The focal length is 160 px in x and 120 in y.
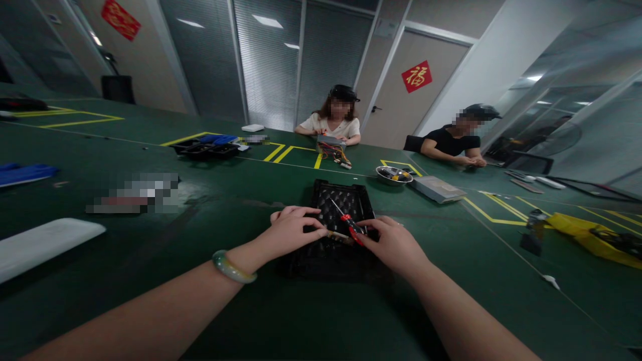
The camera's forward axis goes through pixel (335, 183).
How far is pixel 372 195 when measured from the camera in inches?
22.39

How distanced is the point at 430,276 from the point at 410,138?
1.89 meters

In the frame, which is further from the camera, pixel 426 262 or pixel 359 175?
pixel 359 175

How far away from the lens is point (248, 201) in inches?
16.74

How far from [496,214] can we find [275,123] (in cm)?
374.7

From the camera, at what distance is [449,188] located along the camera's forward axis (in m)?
0.64

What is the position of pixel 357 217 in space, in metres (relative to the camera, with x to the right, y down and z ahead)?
(0.064, 0.130, 0.446)

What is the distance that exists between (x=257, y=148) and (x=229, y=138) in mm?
130

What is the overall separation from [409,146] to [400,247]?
1.74 m

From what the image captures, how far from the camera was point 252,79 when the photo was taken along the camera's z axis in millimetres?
2649

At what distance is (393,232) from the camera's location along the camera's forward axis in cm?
27.8

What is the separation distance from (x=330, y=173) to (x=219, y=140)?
0.50 metres

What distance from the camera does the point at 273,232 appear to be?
10.75 inches

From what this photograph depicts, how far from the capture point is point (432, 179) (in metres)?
0.73

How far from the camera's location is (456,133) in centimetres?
131.8

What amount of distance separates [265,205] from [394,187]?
495mm

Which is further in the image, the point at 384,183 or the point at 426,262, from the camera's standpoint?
the point at 384,183

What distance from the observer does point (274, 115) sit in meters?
3.20

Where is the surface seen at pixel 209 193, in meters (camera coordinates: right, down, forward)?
(-0.347, 0.036, 0.431)

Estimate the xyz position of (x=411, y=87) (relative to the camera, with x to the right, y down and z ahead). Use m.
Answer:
(1.253, -2.082, 2.543)
